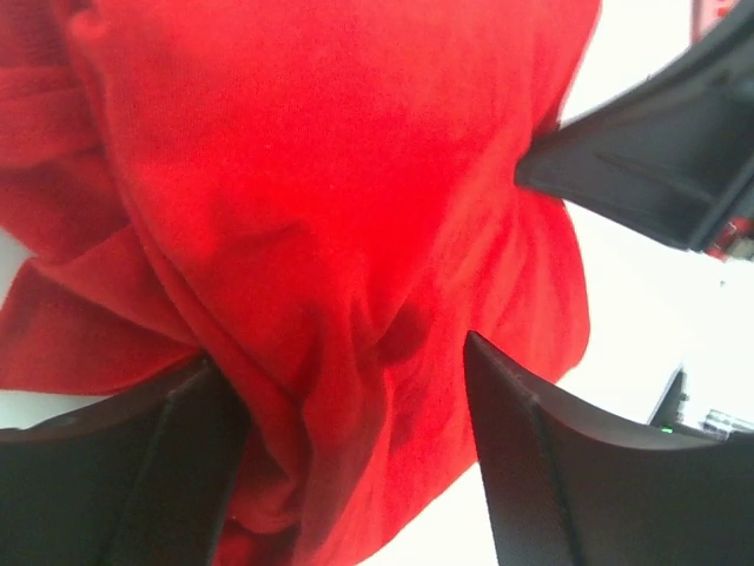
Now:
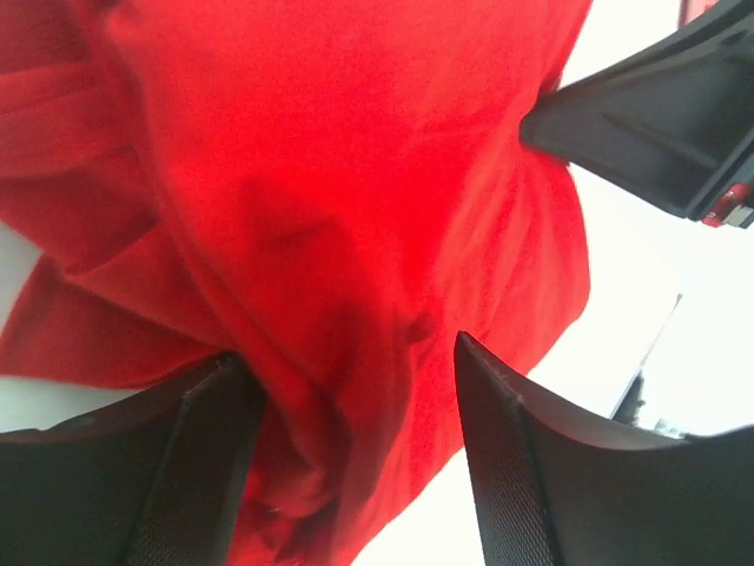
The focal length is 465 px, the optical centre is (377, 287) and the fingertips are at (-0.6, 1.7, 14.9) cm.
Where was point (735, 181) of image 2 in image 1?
[737, 215]
